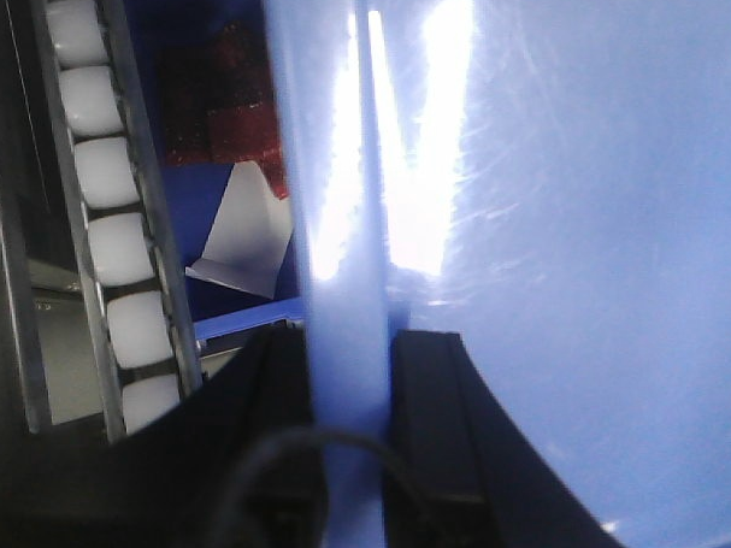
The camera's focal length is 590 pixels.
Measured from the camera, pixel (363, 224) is 9 cm away.
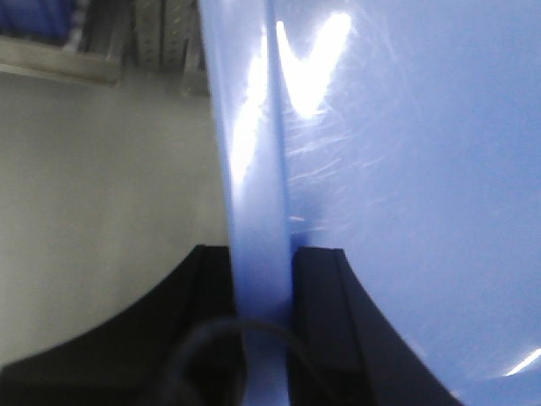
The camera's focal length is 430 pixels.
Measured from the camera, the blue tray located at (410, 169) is 14 cm away.
